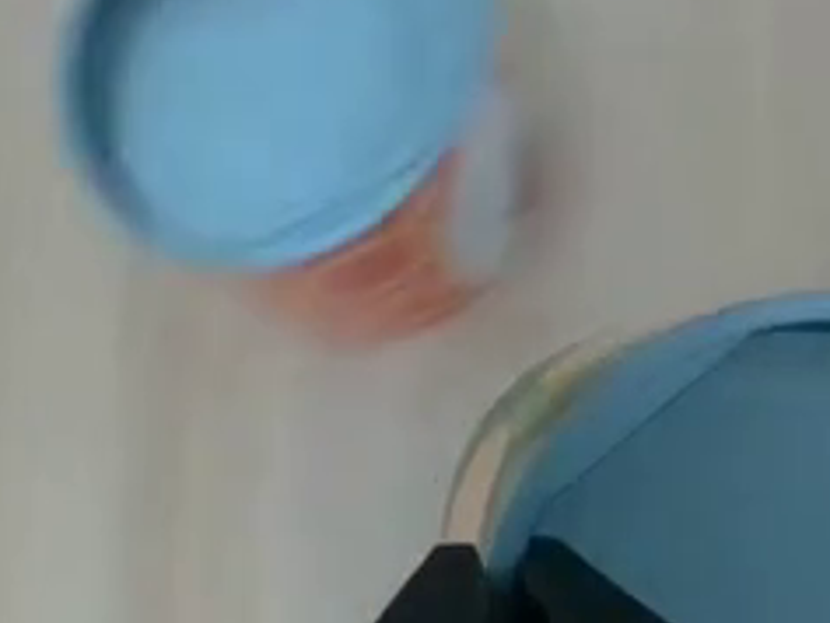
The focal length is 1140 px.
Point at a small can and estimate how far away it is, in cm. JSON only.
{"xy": [285, 103], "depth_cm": 16.1}
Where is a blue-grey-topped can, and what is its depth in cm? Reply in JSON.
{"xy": [821, 467], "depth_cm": 11.5}
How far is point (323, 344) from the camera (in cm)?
20.9
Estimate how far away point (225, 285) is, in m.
0.21
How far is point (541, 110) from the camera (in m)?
0.21
